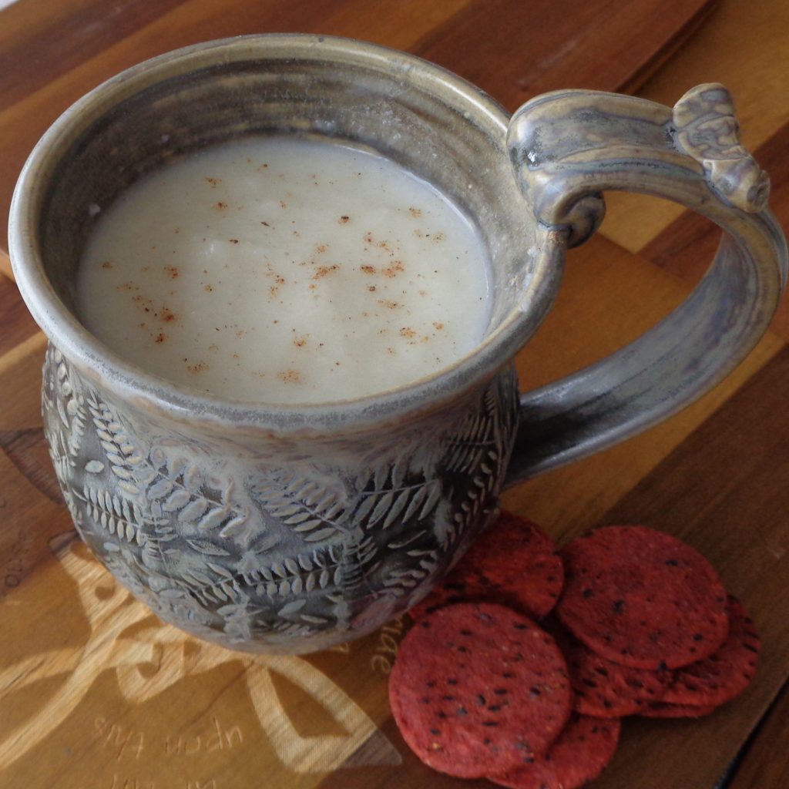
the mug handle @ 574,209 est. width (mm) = 60
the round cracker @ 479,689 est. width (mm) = 40
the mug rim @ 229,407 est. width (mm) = 96
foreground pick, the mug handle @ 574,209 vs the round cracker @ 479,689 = mug handle
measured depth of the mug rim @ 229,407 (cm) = 25
